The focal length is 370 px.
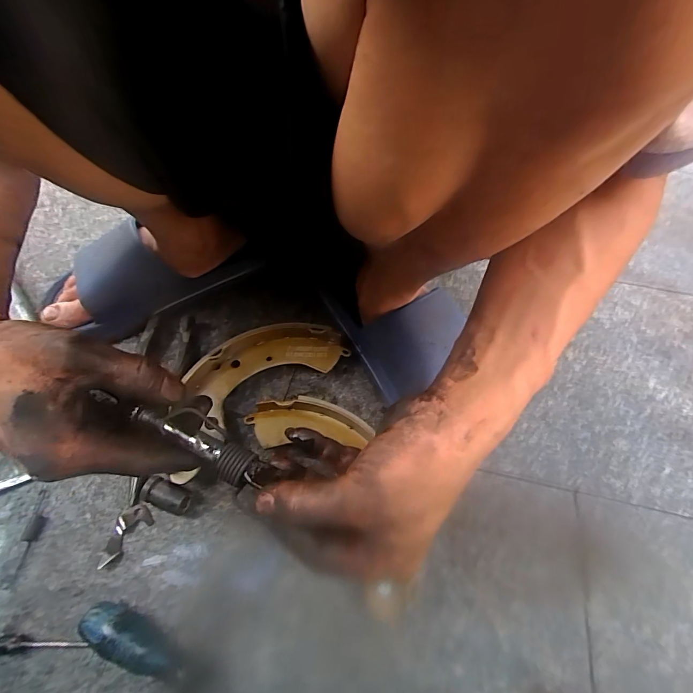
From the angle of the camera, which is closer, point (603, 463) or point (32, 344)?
point (32, 344)

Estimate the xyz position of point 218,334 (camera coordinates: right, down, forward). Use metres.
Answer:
(-0.153, -0.014, 0.448)

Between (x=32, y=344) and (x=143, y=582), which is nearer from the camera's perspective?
(x=32, y=344)

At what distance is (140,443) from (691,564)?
0.459 m

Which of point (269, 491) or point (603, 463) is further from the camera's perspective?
point (603, 463)

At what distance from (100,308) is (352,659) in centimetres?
41.3

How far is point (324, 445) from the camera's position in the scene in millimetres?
247

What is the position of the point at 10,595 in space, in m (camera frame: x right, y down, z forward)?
(-0.271, 0.201, 0.302)

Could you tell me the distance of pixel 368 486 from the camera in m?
0.182

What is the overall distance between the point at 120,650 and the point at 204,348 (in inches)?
10.80

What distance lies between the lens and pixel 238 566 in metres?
0.325

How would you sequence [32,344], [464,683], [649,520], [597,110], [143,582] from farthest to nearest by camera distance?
[649,520], [143,582], [464,683], [32,344], [597,110]

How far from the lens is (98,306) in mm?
406

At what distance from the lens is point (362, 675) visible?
294mm

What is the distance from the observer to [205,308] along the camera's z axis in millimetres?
459

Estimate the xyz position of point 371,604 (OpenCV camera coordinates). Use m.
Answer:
(0.022, 0.223, 0.323)

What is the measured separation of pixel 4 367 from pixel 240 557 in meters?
0.240

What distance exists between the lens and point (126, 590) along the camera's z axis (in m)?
0.308

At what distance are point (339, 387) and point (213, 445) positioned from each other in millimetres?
203

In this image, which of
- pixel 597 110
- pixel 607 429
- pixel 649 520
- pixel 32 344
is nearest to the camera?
pixel 597 110

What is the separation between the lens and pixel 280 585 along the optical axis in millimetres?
326

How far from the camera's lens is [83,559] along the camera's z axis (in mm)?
318

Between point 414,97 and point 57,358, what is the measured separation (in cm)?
20.0
